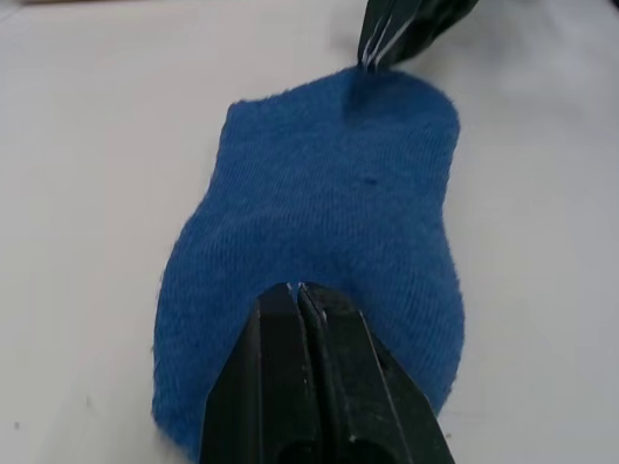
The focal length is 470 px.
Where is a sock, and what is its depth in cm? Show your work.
Location: (327, 192)
Opposite edges: (166, 266), (450, 259)
Size in the image = sqrt((450 - 166)^2 + (266 - 259)^2) = 284 px
True size: about 7.2 cm
Depth = focal length * true size / size in the image = 470 * 7.2 / 284 = 11.9 cm
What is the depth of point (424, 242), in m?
0.112
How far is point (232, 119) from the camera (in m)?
0.177
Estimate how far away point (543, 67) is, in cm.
20.1
